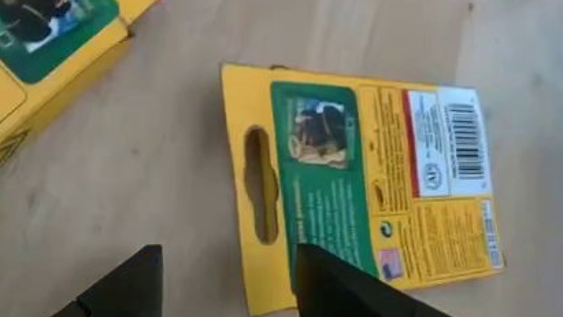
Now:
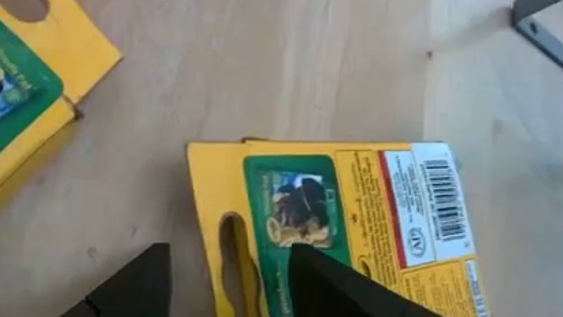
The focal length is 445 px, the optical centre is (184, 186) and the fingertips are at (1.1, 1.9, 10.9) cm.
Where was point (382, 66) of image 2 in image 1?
[420, 14]
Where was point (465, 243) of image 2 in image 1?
[482, 183]
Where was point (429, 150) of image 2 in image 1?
[455, 94]
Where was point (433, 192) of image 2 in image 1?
[454, 133]
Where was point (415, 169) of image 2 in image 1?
[438, 110]
